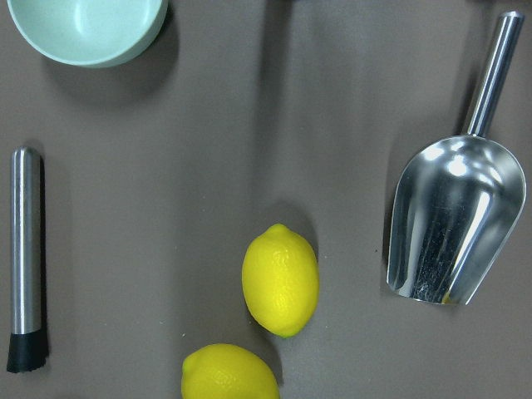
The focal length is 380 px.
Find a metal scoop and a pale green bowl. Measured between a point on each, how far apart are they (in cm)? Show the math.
Metal scoop: pixel (460, 191), depth ≈ 31.0 cm
Pale green bowl: pixel (91, 33), depth ≈ 36.0 cm
Offset in the image plane ≈ 35.4 cm
Depth offset = 36.0 - 31.0 = 5.0 cm
Straight-line distance = sqrt(offset in the image plane^2 + depth offset^2) = sqrt(35.4^2 + 5.0^2) = 35.8 cm
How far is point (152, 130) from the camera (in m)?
0.363
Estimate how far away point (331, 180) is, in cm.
35.0
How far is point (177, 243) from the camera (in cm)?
36.3
